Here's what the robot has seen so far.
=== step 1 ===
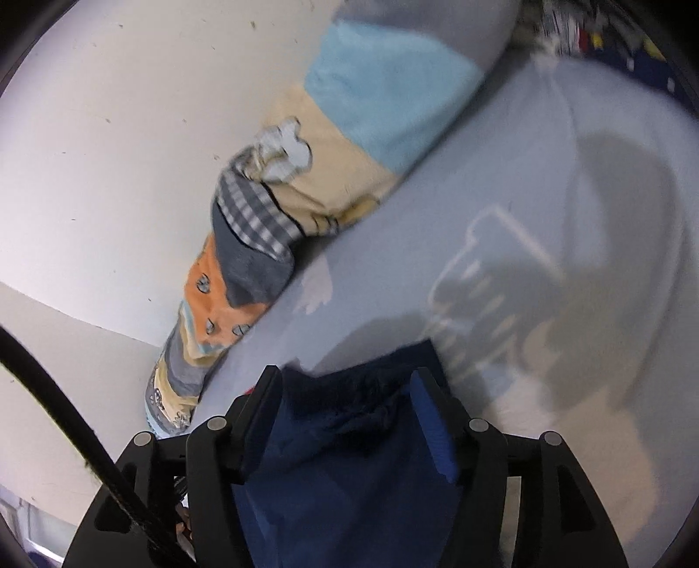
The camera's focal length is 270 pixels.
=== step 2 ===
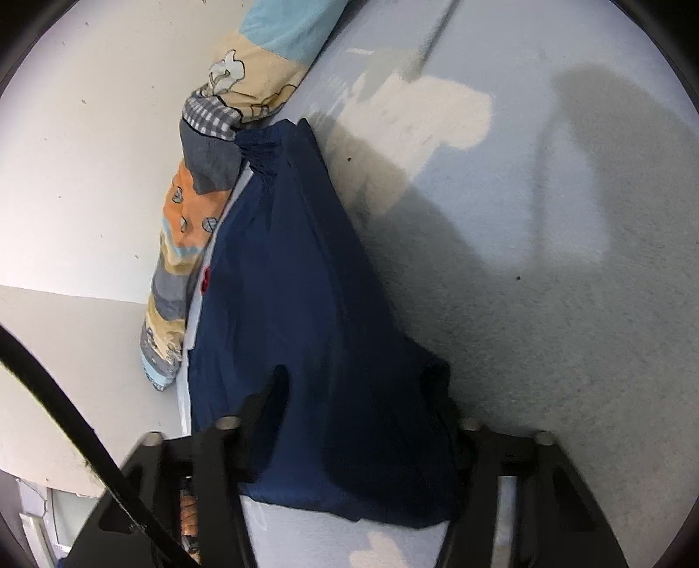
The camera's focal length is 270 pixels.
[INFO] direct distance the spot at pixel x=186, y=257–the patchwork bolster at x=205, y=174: 23cm
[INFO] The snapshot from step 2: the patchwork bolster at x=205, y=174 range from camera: 37cm
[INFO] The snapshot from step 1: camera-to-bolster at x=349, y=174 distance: 24cm
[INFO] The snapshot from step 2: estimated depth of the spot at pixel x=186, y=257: 53cm
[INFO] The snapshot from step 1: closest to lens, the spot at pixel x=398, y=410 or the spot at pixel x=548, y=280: The spot at pixel x=548, y=280
